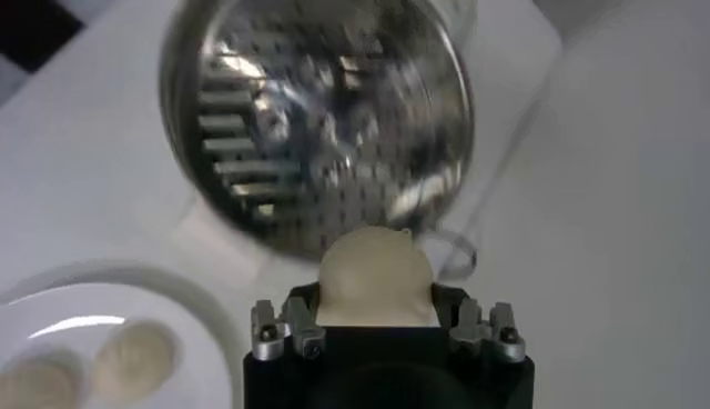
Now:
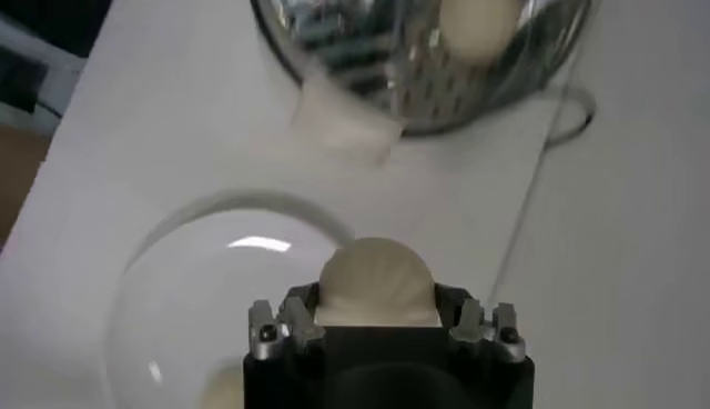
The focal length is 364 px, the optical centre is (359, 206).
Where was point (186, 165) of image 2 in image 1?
[88, 223]
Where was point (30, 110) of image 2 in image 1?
out of view
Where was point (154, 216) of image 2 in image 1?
[26, 261]
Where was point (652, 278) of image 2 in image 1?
out of view
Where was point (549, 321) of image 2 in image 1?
out of view
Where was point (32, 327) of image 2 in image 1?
out of view
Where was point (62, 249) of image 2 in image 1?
out of view
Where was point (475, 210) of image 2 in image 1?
hidden
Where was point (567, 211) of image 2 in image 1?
hidden
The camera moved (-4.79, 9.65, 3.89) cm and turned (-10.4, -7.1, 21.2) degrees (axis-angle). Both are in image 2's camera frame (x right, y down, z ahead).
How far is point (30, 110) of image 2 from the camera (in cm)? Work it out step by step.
Same point in image 1: out of view, so can't triangulate
Depth ≈ 81.5 cm
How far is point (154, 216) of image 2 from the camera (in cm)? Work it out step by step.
Same point in image 1: (26, 261)
Lens distortion: small
With the camera's turn undone = (26, 261) rotated by (10.4, 7.1, -21.2) degrees = (134, 288)
Disparity in y = 288 − 216 = 72 px
Pixels from centre = 288 − 206 = 82 px
Depth = (focal length × move down − pixels from centre × move ahead) / disparity = (364 × 9.65 − 82 × 3.89) / 72 = (3512.6 − 318.98) / 72 = 3193.62 / 72 = 44.4 cm
